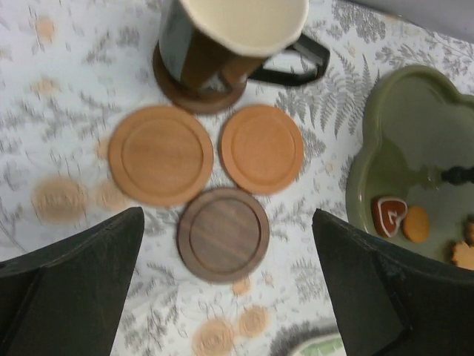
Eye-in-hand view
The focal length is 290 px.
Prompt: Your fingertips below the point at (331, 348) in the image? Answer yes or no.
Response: no

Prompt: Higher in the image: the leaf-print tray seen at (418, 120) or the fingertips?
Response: the leaf-print tray seen at (418, 120)

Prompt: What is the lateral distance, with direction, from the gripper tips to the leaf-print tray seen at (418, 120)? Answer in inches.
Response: right 9.3 in

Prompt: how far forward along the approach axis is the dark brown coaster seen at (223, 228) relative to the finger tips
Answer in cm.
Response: 5.7 cm

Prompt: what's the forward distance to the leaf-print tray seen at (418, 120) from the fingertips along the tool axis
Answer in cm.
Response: 20.8 cm

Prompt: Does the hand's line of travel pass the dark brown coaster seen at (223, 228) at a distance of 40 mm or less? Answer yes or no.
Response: no

